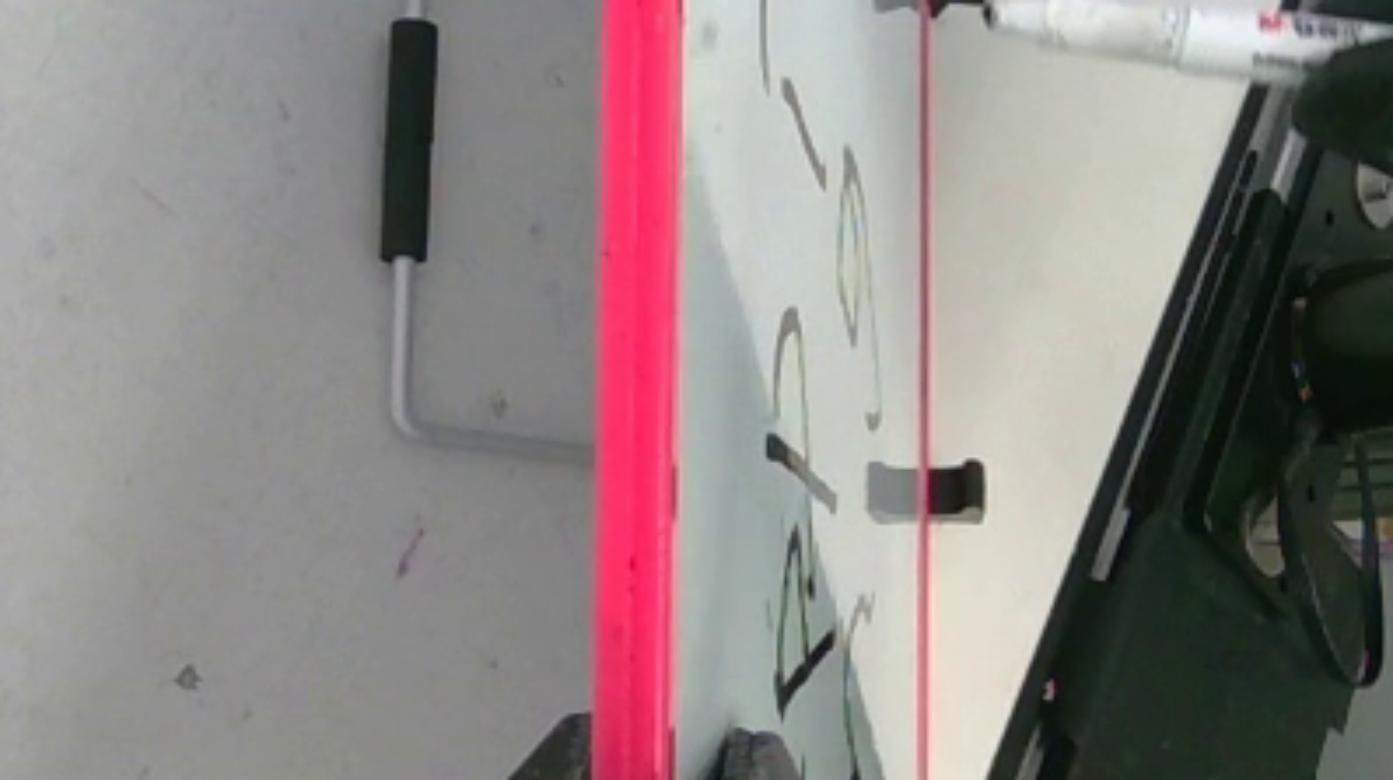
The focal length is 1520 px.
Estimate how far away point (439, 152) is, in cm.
34.3
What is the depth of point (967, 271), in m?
0.456
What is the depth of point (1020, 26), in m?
0.237
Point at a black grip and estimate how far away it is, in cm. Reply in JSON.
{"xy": [414, 40], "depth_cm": 33.7}
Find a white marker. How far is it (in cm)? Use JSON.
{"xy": [1268, 50], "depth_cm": 22.4}
